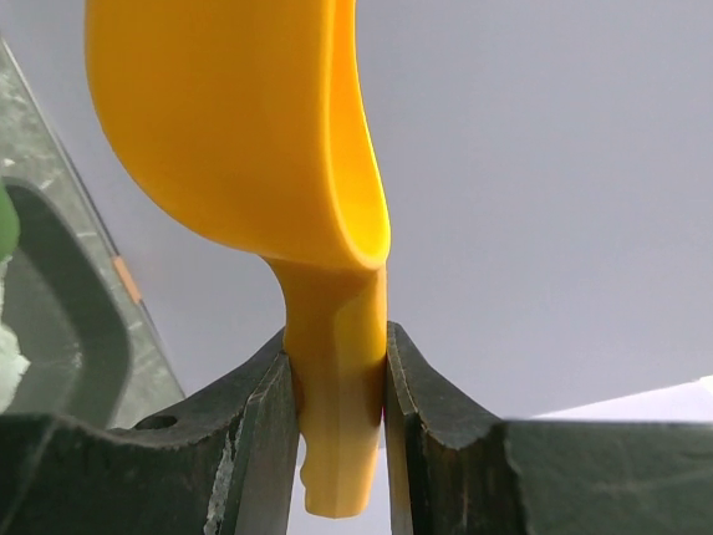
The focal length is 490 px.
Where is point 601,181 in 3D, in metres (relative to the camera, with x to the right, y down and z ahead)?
(0.338, -0.119, 0.667)

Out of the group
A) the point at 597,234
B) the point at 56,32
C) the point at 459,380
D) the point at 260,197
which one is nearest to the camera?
the point at 260,197

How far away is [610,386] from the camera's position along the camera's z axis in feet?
2.687

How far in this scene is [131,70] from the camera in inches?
2.92

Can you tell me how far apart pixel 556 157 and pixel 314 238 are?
64.6 cm

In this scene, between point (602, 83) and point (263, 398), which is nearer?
point (263, 398)

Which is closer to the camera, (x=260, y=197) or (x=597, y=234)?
(x=260, y=197)

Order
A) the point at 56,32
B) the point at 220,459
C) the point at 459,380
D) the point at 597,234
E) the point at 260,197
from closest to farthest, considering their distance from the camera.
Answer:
1. the point at 220,459
2. the point at 260,197
3. the point at 56,32
4. the point at 597,234
5. the point at 459,380

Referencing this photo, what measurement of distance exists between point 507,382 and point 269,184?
2.651 feet

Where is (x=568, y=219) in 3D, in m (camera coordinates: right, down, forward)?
(0.301, -0.068, 0.691)

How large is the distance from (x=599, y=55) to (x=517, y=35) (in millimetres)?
107

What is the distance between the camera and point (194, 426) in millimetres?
70

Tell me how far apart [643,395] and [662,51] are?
20.90 inches

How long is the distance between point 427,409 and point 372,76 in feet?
1.972

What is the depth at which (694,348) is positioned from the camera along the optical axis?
78.6 cm

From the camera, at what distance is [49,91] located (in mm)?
634

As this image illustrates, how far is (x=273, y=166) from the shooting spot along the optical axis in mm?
79

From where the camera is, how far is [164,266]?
75.9 cm

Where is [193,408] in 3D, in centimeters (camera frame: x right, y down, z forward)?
(-2.7, 2.3, 8.0)

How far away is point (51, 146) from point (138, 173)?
2.175 feet

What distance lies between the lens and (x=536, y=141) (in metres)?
0.645

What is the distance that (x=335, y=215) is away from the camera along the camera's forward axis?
0.086 m

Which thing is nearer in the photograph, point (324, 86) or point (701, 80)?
point (324, 86)
